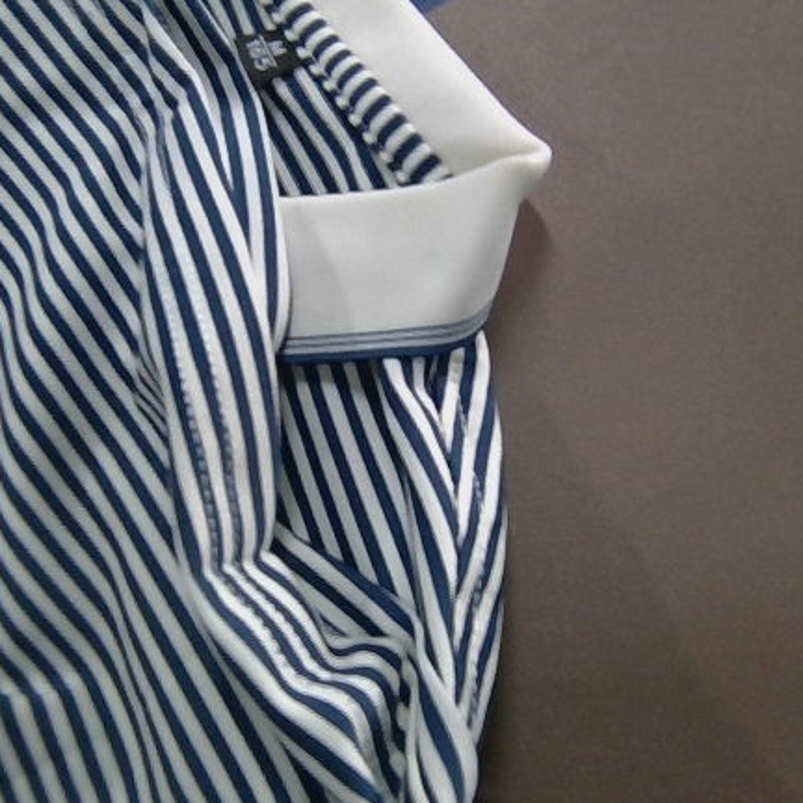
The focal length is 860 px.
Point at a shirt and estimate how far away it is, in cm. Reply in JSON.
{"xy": [125, 263], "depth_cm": 21.1}
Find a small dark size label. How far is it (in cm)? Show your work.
Position in the image: (266, 54)
Edges: (243, 65), (288, 43)
Span in the image = √((288 - 243)² + (65 - 43)²) = 50 px
True span ≈ 1.3 cm
Depth = focal length × true span / span in the image = 860 × 1.3 / 50 = 22.4 cm
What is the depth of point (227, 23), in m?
0.228
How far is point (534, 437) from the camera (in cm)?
19.4
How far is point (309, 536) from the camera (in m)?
0.194
